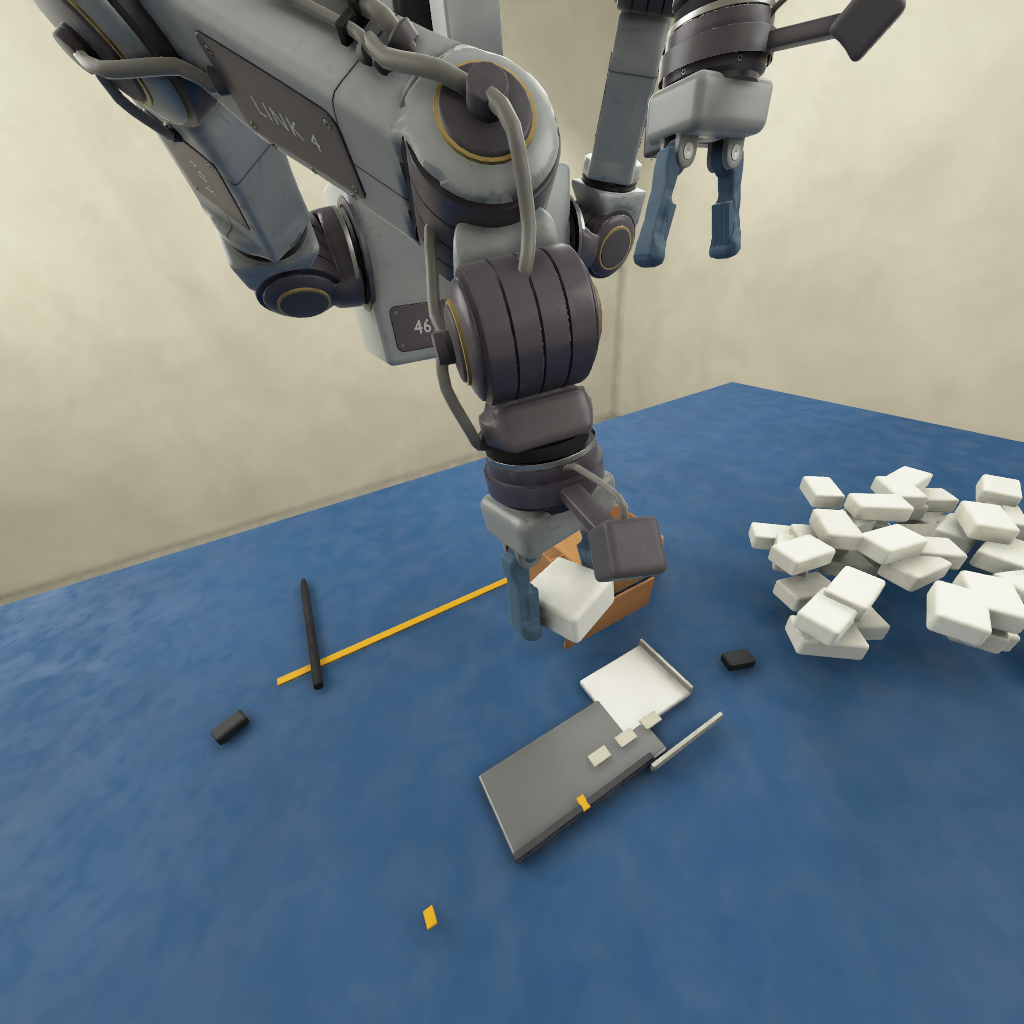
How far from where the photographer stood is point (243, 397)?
2095mm

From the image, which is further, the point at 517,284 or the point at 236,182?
the point at 236,182

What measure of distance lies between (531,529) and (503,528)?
2.2 centimetres

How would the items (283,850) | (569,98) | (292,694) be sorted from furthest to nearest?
(569,98) → (292,694) → (283,850)

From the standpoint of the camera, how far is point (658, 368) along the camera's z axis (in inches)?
112.70

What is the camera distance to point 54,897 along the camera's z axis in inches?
13.70

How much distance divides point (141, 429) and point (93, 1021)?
2.40 m

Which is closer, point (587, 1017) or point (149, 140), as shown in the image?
point (587, 1017)

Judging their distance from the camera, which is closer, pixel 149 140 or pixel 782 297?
pixel 149 140

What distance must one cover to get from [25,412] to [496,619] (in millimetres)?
2499

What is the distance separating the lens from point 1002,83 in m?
1.28

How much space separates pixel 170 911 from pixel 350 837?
0.485 ft

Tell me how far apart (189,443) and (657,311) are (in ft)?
9.74

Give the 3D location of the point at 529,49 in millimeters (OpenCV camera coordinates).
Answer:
(91, -2400, 2033)

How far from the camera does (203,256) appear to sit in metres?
1.79

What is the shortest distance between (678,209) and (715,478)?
2360mm

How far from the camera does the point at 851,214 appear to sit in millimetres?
1699

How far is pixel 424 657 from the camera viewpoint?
20.84 inches

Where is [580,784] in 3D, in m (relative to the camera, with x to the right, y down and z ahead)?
(0.067, 0.265, 0.380)

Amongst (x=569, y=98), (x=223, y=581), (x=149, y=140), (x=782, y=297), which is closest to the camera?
(x=223, y=581)

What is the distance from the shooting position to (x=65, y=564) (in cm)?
204.0

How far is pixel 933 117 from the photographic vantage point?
1.43 metres

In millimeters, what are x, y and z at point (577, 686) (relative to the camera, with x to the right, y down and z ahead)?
(79, 212, 475)
